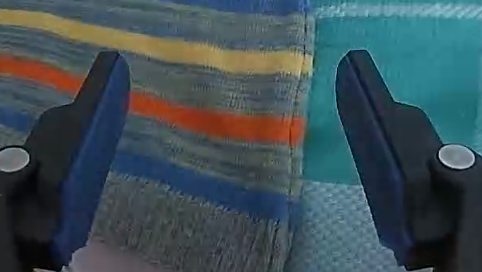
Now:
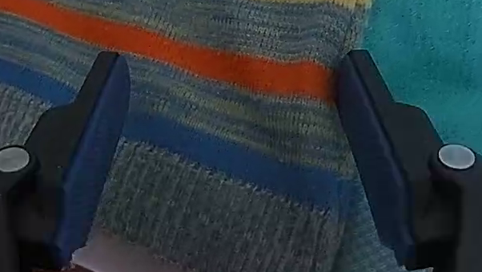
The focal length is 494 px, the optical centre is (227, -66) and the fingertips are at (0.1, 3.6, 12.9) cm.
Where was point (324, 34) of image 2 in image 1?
[278, 96]
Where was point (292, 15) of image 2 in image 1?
[253, 83]
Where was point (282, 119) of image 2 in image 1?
[247, 157]
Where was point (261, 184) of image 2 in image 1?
[230, 206]
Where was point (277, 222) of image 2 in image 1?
[243, 233]
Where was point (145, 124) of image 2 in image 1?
[142, 162]
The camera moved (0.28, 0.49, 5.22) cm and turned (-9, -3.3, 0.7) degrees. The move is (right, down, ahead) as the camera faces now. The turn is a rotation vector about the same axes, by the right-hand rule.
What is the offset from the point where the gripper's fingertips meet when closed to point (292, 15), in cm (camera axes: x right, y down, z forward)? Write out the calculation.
Same point in image 1: (253, 83)
Lens distortion: too large to triangulate
Depth ≈ 14.0 cm
Right of the camera = (x − centre x) × depth ÷ focal length = (292 − 227) × 14.0 ÷ 494 = 1.8 cm
Down from the camera = (y − centre y) × depth ÷ focal length = (15 − (-66)) × 14.0 ÷ 494 = 2.3 cm
From the fingertips = (right, down, depth) − fingertips = (1.8, 2.3, 14.0) − (0.1, 3.6, 12.9) = (1.7, -1.3, 1.1) cm
Is that point where the fingertips would close? maybe
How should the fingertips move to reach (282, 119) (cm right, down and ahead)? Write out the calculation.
Same point in image 1: (247, 157)
Lens distortion: too large to triangulate
Depth ≈ 12.7 cm
Right of the camera ≈ 1.5 cm
Down from the camera ≈ 5.0 cm
From the fingertips = (right, down, depth) − fingertips = (1.5, 5.0, 12.7) − (0.1, 3.6, 12.9) = (1.4, 1.4, -0.2) cm
Is that point where the fingertips would close? maybe
